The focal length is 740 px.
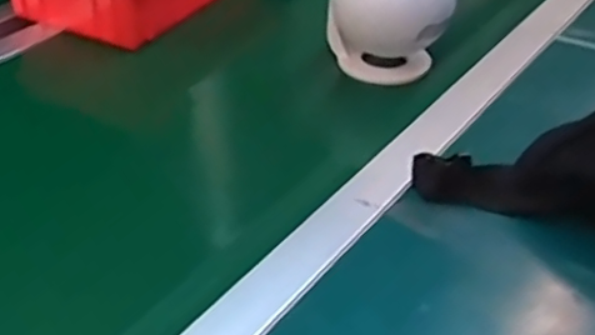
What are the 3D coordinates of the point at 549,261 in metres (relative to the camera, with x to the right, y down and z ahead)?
(0.182, 0.068, 0.569)

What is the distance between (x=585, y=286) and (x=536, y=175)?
0.086 m

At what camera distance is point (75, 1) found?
2.566ft

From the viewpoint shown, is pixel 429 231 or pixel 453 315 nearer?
pixel 453 315

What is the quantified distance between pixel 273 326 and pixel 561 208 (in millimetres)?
248

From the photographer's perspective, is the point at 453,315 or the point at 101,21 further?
the point at 101,21

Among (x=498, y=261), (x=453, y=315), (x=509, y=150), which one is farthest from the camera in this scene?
(x=509, y=150)

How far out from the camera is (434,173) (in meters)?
0.577

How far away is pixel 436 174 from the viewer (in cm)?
57.7

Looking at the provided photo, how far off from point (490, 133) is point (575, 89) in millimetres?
103

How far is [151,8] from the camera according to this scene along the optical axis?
76.9 centimetres

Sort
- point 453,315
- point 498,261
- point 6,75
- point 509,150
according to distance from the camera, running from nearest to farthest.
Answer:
point 453,315 < point 498,261 < point 509,150 < point 6,75

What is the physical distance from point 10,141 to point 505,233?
598mm

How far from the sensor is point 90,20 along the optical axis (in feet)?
2.581

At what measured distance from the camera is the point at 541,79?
0.795 meters

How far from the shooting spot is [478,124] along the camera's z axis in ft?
2.517

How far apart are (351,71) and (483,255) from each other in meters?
0.279

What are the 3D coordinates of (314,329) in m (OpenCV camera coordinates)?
(0.010, 0.100, 0.464)

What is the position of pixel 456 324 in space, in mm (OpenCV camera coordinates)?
(99, 99, 486)

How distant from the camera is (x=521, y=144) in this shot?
2.453 ft

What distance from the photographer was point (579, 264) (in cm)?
56.1

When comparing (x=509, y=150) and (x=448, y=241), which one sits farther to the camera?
(x=509, y=150)

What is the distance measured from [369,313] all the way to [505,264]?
125 mm
